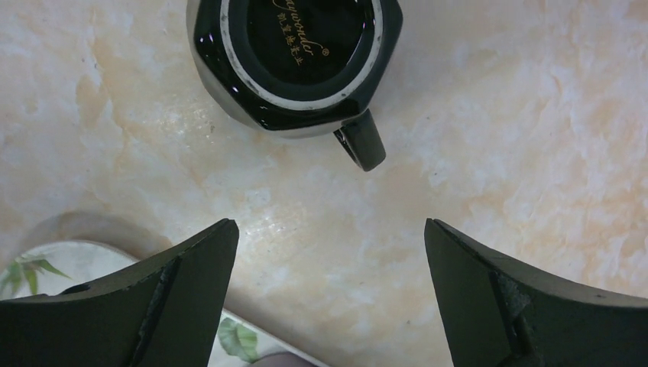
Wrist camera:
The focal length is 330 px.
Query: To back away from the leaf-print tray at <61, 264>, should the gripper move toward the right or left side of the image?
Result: Right.
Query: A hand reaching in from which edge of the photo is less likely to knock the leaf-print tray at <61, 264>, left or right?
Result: Right.
